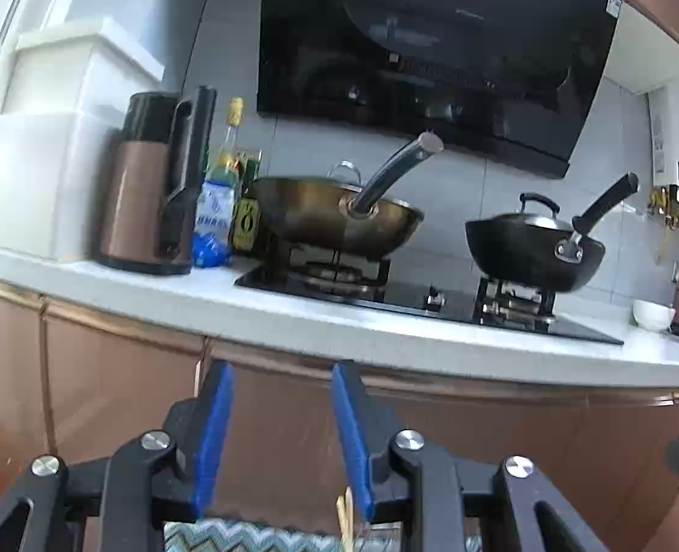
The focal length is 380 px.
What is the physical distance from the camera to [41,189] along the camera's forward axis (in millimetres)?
384

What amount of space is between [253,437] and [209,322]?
16.1cm

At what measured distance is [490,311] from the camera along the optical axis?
0.665 metres

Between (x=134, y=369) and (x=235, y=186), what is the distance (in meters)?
0.430

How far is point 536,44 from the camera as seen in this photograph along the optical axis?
0.635m

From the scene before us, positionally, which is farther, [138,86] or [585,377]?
[138,86]

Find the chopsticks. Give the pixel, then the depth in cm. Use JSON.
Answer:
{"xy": [347, 532], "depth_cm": 32.6}

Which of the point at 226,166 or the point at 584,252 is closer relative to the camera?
the point at 584,252

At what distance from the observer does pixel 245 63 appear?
0.915 metres

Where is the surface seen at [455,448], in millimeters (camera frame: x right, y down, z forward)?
(164, 231, 455)

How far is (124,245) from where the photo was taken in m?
0.444

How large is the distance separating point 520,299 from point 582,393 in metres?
0.325

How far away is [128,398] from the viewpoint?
1.393ft

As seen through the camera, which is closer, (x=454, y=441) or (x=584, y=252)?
(x=454, y=441)

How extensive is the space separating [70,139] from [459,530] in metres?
0.552

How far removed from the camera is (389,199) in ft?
1.869

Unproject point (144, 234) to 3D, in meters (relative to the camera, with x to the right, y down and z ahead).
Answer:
(-0.258, -0.055, 0.447)

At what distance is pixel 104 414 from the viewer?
1.399 ft
